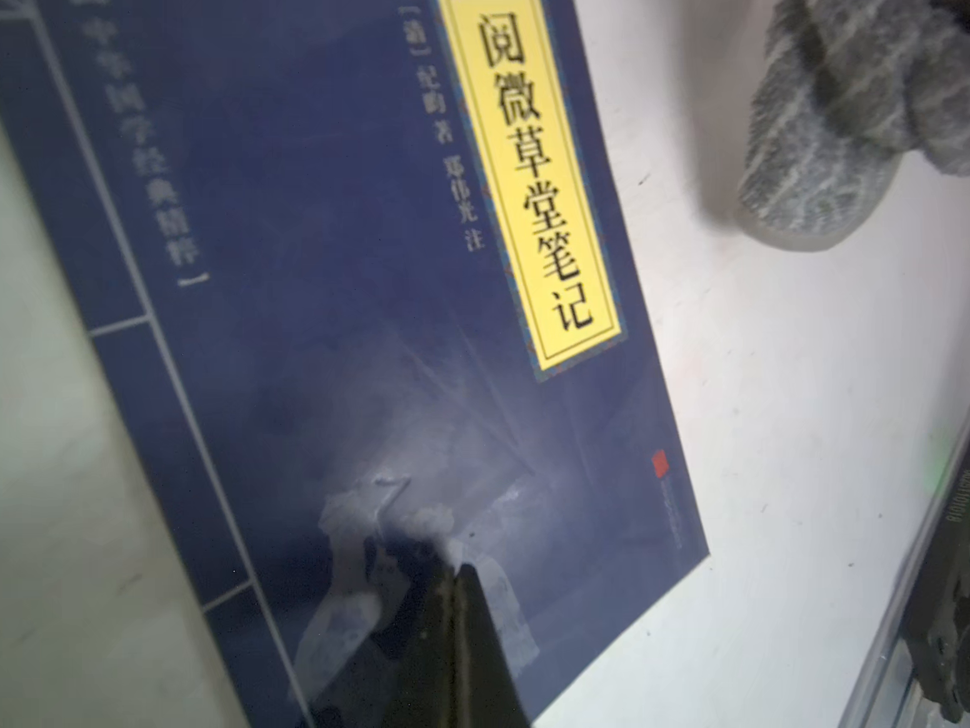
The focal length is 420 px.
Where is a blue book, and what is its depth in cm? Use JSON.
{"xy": [314, 163], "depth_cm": 8.8}
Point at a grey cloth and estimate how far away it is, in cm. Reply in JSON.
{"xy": [906, 64], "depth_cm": 11.5}
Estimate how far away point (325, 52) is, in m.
0.090
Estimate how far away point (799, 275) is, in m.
0.189
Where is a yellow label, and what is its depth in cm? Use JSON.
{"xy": [493, 15], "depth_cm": 11.3}
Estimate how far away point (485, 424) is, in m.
0.110
